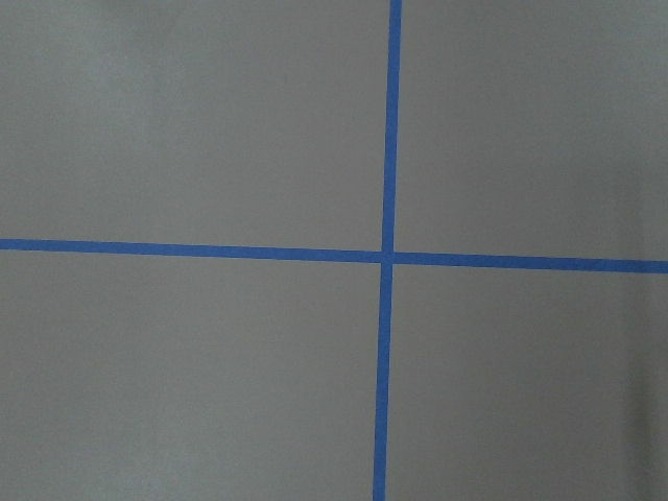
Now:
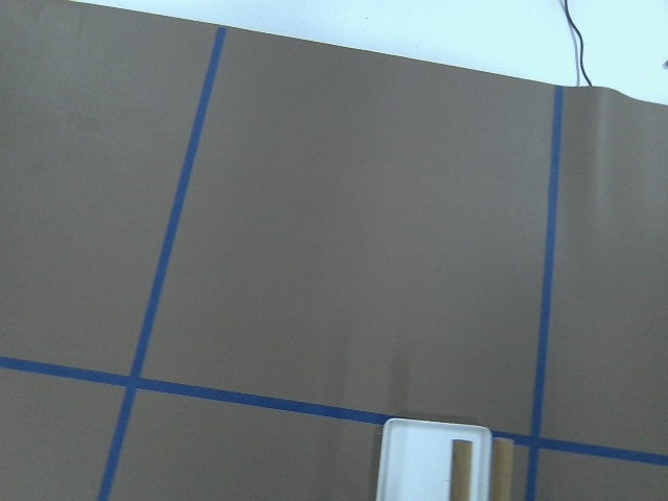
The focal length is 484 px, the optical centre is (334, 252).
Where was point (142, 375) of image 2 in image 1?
[396, 249]
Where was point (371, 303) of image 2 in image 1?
[665, 128]
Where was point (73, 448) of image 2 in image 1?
[338, 334]
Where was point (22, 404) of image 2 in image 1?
[275, 294]
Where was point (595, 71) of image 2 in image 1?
out of view
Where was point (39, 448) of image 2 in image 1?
[302, 337]
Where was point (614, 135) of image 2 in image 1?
out of view
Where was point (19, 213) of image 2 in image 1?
[225, 89]
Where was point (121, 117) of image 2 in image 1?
out of view
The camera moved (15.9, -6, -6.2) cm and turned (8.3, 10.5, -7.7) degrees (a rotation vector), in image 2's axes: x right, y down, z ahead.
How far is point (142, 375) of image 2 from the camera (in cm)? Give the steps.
In image 1: (396, 249)
Lens distortion: small
Without the rotation = (396, 249) rotated by (-8.3, -10.5, 7.7) degrees = (302, 322)
Shift in x = 302 - 142 = 160 px
Pixels from centre = 302 - 334 = -32 px
Depth = (focal length * move right - pixels from centre * move ahead) / shift = (484 * 15.9 - (-32) * (-6.2)) / 160 = (7695.6 - 198.4) / 160 = 7497.2 / 160 = 46.9 cm
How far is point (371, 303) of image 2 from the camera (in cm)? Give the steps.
In image 1: (665, 128)
Lens distortion: small
Without the rotation = (665, 128) rotated by (-8.3, -10.5, 7.7) degrees = (551, 243)
Shift in x = 551 - 371 = 180 px
Pixels from centre = 551 - 334 = 217 px
Depth = (focal length * move right - pixels from centre * move ahead) / shift = (484 * 15.9 - 217 * (-6.2)) / 180 = (7695.6 - (-1345.4)) / 180 = 9041 / 180 = 50.2 cm
